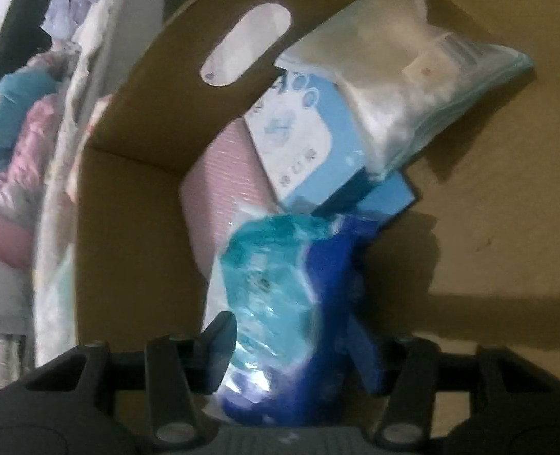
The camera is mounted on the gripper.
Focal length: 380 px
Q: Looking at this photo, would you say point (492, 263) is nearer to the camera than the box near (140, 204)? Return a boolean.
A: True
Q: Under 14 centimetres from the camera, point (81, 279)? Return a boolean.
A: False
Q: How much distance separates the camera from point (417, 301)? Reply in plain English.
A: Looks like 17.8 centimetres.
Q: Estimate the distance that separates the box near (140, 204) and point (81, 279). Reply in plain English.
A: I get 8.1 centimetres.
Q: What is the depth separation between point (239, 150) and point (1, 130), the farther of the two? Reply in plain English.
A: Around 66.5 centimetres, I think.
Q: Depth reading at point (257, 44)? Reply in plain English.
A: 23.5 centimetres from the camera.
